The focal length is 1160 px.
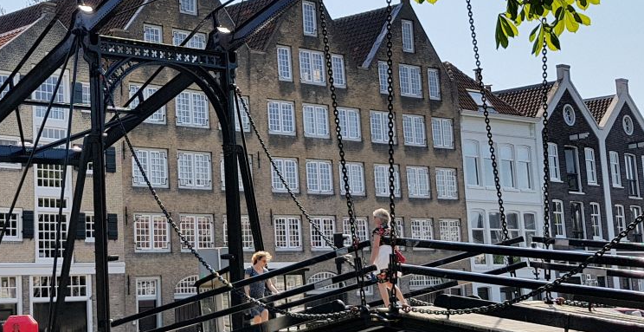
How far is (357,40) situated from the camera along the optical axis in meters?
41.3

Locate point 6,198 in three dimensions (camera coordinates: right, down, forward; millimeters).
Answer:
(-7950, 822, 28741)

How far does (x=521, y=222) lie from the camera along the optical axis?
46645mm

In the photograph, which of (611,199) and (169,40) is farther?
(611,199)

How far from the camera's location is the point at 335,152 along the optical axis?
38.1 meters

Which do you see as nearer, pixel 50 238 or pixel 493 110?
pixel 50 238

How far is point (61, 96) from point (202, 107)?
4875 millimetres

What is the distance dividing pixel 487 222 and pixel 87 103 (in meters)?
18.5

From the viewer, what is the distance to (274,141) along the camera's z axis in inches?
1416

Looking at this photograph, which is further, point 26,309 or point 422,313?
point 26,309

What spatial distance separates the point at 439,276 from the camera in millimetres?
10716

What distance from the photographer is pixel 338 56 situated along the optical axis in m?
39.0

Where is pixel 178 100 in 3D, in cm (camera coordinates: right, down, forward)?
(-413, -190, 3339)

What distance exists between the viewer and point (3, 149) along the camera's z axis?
2056 cm

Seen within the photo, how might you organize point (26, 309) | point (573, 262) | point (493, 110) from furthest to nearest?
point (493, 110), point (26, 309), point (573, 262)

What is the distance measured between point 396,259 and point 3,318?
1907 centimetres

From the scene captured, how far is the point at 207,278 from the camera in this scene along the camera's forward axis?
632 inches

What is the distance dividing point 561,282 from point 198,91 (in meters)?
24.6

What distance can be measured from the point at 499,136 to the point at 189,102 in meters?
16.2

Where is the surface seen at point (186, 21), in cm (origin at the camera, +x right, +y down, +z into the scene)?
(-398, -426, 3397)

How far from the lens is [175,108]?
32985 mm

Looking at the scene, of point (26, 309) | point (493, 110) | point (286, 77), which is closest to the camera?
point (26, 309)

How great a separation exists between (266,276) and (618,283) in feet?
113
